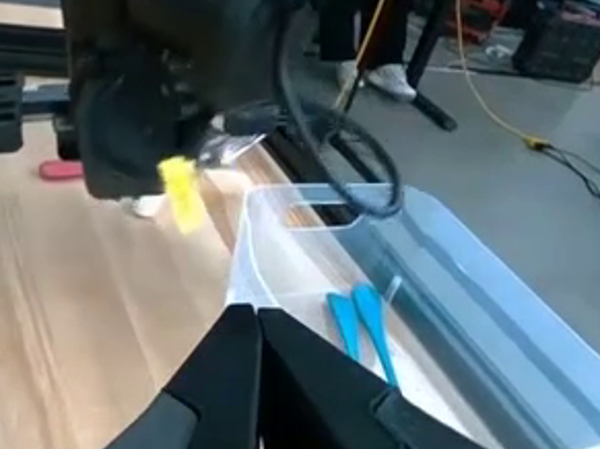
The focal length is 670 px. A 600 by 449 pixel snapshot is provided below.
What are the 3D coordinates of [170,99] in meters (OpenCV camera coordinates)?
(-0.063, -0.060, 0.316)

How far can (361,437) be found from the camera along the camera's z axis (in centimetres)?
6.6

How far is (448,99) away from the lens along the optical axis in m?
3.721

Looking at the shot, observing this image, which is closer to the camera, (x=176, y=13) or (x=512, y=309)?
(x=176, y=13)

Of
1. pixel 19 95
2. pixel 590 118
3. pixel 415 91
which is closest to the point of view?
pixel 19 95

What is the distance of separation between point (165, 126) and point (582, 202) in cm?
306.4

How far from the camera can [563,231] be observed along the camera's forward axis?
9.236 feet

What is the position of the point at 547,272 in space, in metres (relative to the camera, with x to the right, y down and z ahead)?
(0.851, 0.169, 2.489)

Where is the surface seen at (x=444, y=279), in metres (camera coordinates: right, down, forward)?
(0.089, 0.034, 0.440)

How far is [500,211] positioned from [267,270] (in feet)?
8.114

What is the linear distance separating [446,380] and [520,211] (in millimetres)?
2557

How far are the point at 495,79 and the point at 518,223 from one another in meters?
1.815

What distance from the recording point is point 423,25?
3.602 meters

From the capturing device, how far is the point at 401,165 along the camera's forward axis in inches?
112.31

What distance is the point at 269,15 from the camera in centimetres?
28.3

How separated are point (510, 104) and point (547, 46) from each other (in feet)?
2.489

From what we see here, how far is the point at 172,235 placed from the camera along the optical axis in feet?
1.506

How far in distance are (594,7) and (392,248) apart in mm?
5252

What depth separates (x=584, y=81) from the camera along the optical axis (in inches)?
187.62

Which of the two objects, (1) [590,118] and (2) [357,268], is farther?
(1) [590,118]

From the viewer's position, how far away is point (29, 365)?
0.328m

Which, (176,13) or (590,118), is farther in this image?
(590,118)

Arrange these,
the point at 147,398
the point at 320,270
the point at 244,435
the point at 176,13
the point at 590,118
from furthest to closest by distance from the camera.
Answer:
the point at 590,118 → the point at 320,270 → the point at 147,398 → the point at 176,13 → the point at 244,435
